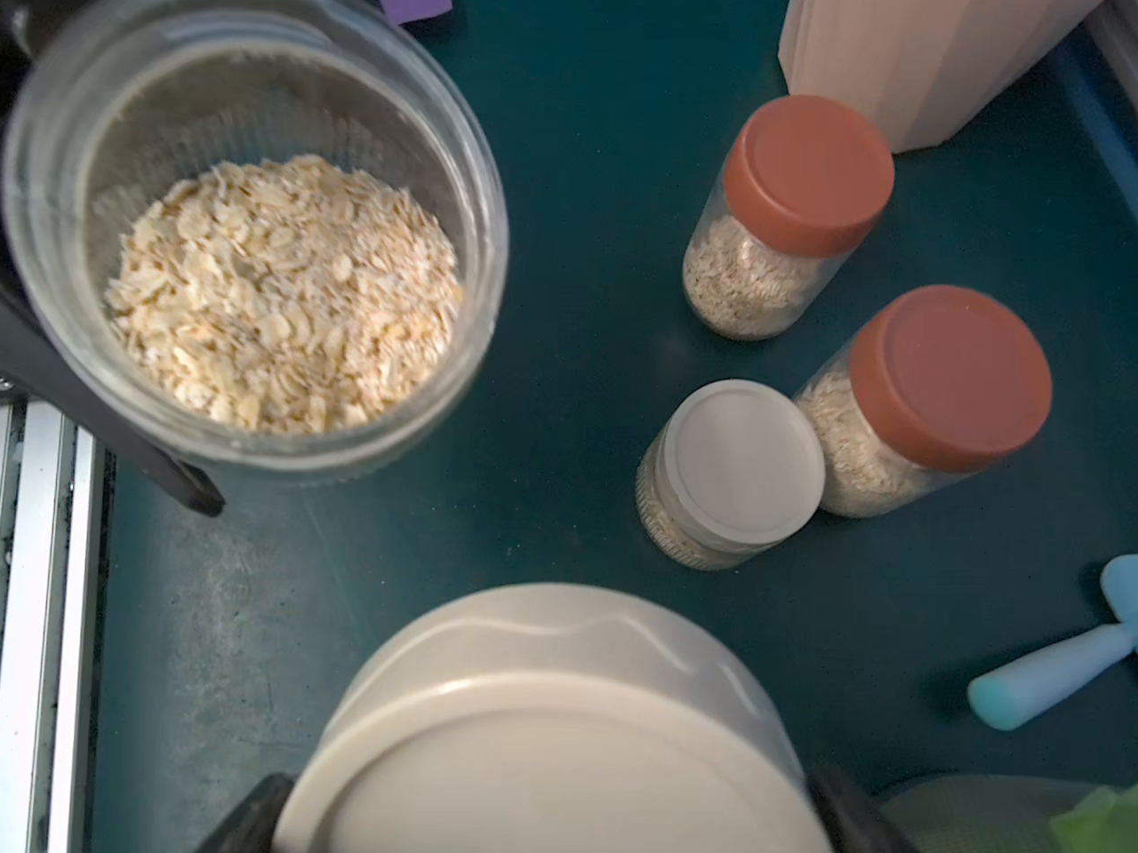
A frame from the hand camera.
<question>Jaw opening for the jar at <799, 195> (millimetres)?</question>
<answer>around 76 mm</answer>
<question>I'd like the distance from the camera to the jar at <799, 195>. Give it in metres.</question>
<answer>around 0.30 m</answer>
